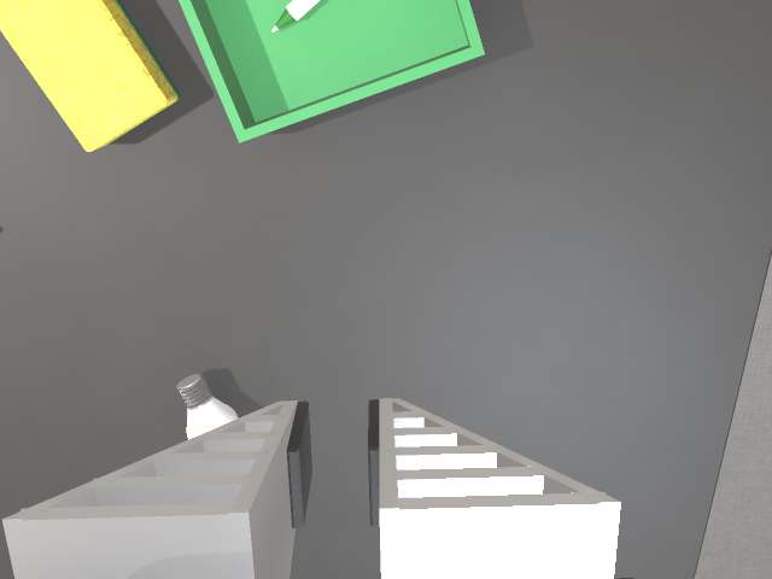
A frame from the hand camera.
What forward advance puts the fingertips level with the sponge seen at (88, 64)? -> approximately 26.5 cm
What planar move lines the claw up with the sponge seen at (88, 64), no forward motion? -> left 14.6 cm and up 7.7 cm
Do I correct left or right to get aligned with the bulb seen at (203, 407)? -> left
